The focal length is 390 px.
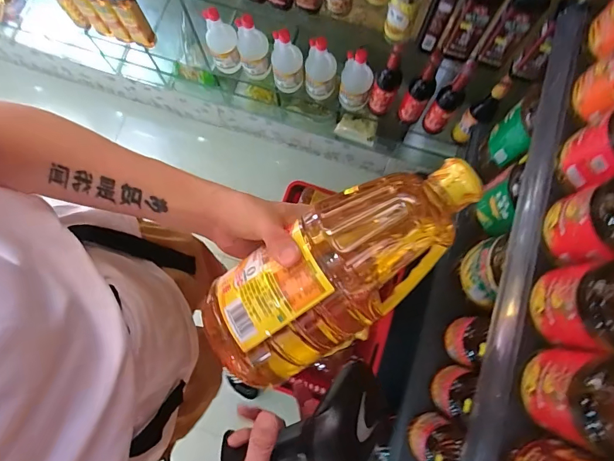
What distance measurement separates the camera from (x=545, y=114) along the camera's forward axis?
0.72 meters

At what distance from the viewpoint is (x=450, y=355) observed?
866mm

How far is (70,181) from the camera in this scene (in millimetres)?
380

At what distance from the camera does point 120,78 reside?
1590 mm

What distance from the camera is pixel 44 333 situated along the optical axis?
28.3 cm

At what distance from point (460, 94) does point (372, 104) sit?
0.802 feet

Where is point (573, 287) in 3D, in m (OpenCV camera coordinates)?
(0.314, 0.067, 0.462)

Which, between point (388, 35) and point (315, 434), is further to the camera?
point (388, 35)

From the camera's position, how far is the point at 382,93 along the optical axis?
1.11 meters

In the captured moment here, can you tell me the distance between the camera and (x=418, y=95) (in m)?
1.09

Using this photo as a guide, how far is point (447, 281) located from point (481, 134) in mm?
424

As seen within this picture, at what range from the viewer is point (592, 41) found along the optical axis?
61.5 cm

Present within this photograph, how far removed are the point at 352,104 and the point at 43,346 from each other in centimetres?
108.3

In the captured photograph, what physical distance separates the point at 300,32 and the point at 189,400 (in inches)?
42.35

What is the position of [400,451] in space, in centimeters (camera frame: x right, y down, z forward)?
(20.8, 49.0, 87.3)

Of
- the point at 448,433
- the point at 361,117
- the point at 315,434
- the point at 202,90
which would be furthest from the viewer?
the point at 202,90

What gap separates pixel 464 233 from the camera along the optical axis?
975 millimetres

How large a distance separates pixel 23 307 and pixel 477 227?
0.92 metres

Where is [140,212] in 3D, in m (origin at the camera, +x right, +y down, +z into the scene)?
(-0.166, -0.018, 0.394)

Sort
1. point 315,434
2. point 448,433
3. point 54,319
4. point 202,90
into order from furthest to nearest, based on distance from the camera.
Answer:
point 202,90 > point 448,433 > point 315,434 > point 54,319

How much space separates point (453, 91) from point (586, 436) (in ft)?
2.77

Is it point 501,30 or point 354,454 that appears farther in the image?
point 501,30

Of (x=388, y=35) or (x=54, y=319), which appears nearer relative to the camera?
(x=54, y=319)
